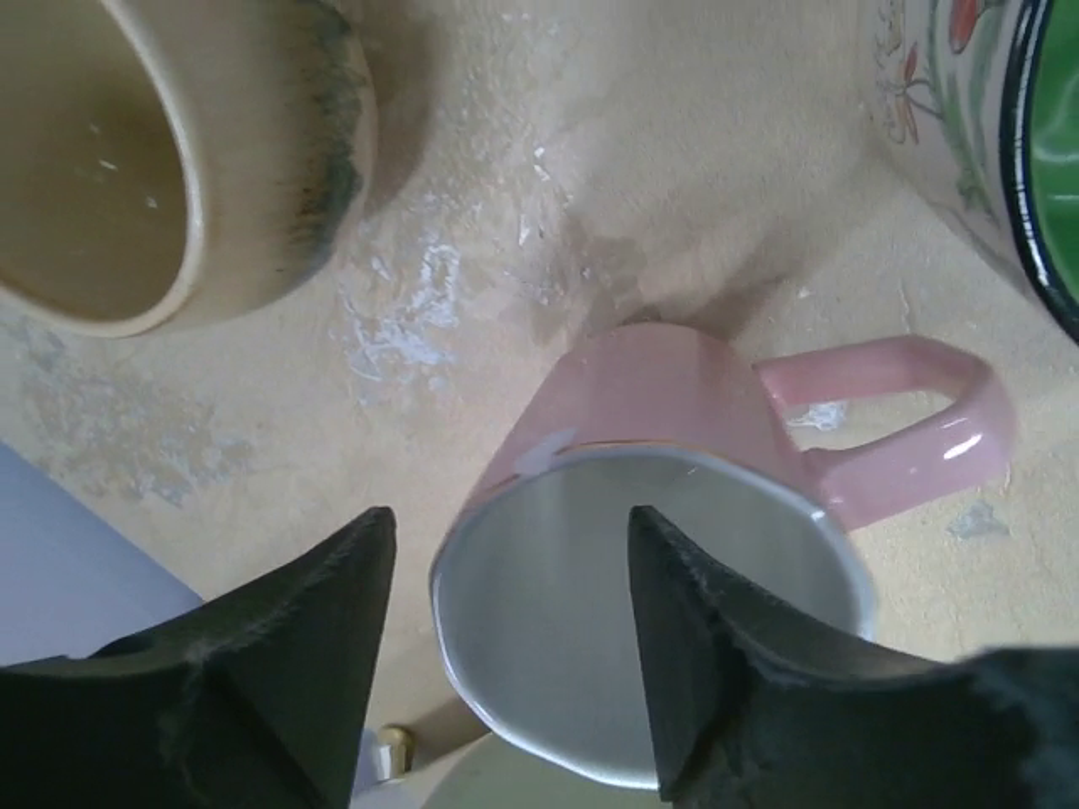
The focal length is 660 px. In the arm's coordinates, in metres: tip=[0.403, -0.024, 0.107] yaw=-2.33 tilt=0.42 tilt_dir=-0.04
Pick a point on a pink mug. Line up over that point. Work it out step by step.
Pink mug: at (649, 417)
Spot straight below the gripper: (595, 354)
Error right in the image ≈ 0.027 m
Error up in the image ≈ 0.023 m (measured parallel to the ground, though from here the point appears below the landing spot)
Image right, in the arm's axes = (cos(yaw), sin(yaw)) = (cos(-2.33), sin(-2.33)) = (-0.688, -0.725)
Image up, in the arm's axes = (-sin(yaw), cos(yaw)) = (0.725, -0.688)
Move = error right × image right + error up × image up = 0.027 × (-0.688, -0.725) + 0.023 × (0.725, -0.688) = (-0.002, -0.035) m
Target = tip + move = (0.403, -0.024) + (-0.002, -0.035) = (0.401, -0.059) m
Length of the move = √((-0.002)² + (-0.035)²) = 0.035 m
Lined up to begin with (within 0.02 m)? 0.035 ≥ 0.02, so no
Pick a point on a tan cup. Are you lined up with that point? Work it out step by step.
Tan cup: at (189, 142)
Spot straight below the gripper: (595, 354)
Error right in the image ≈ -0.062 m
Error up in the image ≈ 0.078 m
Image right, in the arm's axes = (cos(yaw), sin(yaw)) = (cos(-2.33), sin(-2.33)) = (-0.688, -0.725)
Image up, in the arm's axes = (-sin(yaw), cos(yaw)) = (0.725, -0.688)
Move = error right × image right + error up × image up = -0.062 × (-0.688, -0.725) + 0.078 × (0.725, -0.688) = (0.099, -0.009) m
Target = tip + move = (0.403, -0.024) + (0.099, -0.009) = (0.502, -0.033) m
Length of the move = √(0.099² + (-0.009)²) = 0.099 m
Lined up (within 0.02 m)? 0.099 ≥ 0.02, so no
